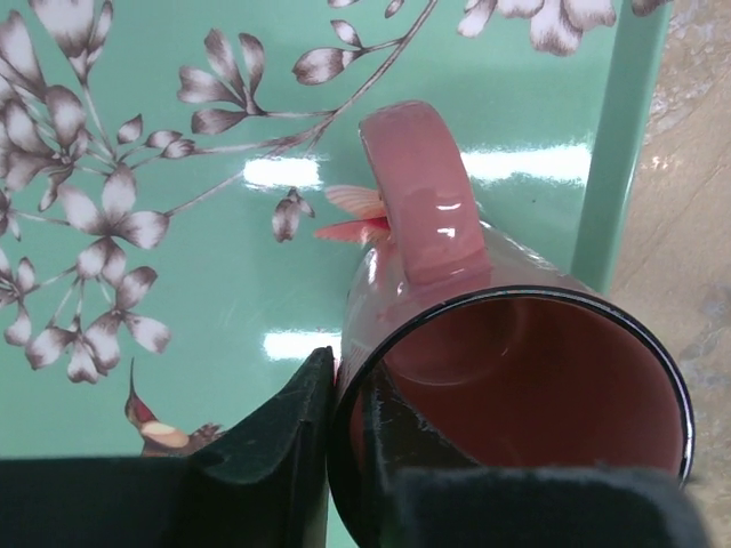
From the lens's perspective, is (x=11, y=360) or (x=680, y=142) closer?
(x=680, y=142)

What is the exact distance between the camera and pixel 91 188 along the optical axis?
0.215 metres

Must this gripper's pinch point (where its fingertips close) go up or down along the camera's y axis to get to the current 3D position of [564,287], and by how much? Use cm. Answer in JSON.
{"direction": "up", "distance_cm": 2.3}

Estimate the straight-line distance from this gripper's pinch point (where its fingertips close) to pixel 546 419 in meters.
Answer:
0.068

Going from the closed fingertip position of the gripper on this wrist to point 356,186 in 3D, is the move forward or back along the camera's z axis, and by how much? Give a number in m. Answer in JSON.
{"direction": "forward", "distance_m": 0.064}

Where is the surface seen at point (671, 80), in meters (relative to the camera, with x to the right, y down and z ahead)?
(0.127, -0.080, 0.199)

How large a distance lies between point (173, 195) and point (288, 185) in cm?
5.1

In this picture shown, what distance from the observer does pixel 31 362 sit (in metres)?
0.244

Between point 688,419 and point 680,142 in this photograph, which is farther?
point 680,142

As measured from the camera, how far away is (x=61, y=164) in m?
0.212

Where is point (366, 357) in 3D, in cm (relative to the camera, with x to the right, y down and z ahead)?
(0.0, 1.9, 11.3)

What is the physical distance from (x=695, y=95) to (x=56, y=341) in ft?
1.017

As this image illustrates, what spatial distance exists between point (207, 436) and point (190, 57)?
0.181 meters

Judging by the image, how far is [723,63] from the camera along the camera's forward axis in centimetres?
19.7

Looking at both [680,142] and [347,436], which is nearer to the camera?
[347,436]

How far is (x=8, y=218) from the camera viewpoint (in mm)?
220

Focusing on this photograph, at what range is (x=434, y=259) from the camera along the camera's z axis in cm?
11.2

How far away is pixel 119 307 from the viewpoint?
0.233 m

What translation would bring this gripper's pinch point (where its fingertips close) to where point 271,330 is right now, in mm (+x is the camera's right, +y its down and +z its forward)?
(-40, 1, 86)

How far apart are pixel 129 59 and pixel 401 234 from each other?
154 millimetres

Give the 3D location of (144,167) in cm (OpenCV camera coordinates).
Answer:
(-9.5, -4.6, 21.1)

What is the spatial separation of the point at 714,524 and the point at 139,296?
23.7 centimetres

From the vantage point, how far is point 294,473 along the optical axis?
7.7cm

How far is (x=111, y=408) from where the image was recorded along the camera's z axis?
0.251 meters

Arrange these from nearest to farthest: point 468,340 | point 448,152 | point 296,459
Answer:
1. point 296,459
2. point 448,152
3. point 468,340

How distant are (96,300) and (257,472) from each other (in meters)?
0.203

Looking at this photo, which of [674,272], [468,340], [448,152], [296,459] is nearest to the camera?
[296,459]
